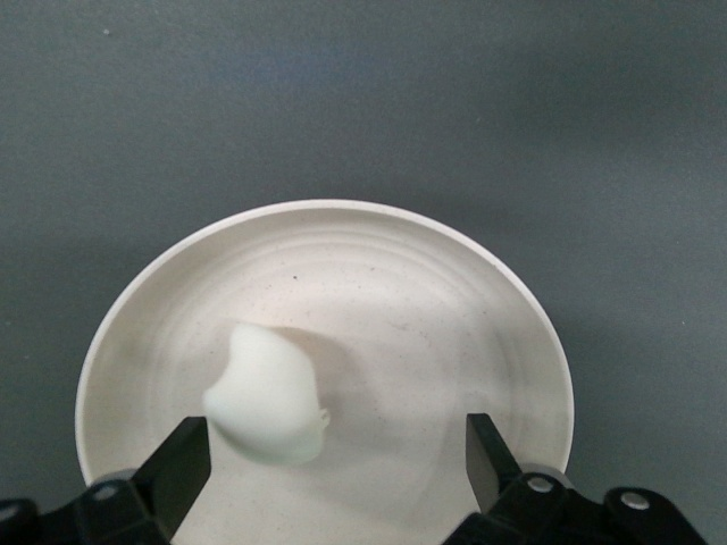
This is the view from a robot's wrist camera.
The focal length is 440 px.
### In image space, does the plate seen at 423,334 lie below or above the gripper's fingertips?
above

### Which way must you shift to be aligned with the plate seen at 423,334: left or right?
right

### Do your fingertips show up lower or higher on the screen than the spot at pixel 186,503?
higher

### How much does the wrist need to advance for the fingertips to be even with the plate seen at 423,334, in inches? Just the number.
1.3

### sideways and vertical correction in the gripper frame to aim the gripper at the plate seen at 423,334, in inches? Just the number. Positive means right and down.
[1.4, -1.4]

